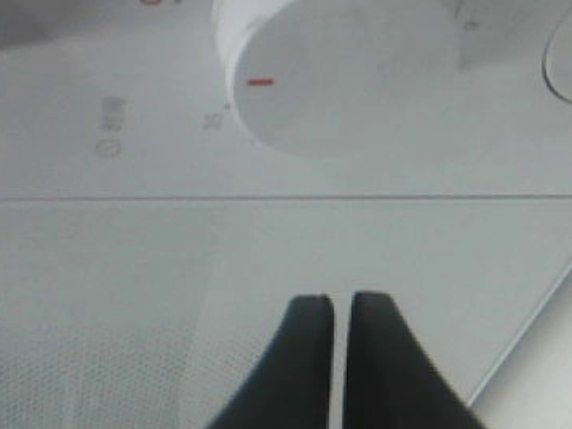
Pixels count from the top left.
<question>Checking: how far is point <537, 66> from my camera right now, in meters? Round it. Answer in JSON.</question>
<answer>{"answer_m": 0.15}</answer>
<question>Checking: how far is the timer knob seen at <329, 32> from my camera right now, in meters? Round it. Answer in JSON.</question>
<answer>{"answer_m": 0.11}</answer>
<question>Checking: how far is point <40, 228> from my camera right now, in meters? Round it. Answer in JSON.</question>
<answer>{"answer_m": 0.16}</answer>
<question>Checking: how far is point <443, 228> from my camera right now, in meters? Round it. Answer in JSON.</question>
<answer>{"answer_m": 0.18}</answer>
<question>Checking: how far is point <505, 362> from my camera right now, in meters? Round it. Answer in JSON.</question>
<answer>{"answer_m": 0.24}</answer>
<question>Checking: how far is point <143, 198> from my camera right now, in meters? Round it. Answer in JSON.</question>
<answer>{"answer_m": 0.16}</answer>
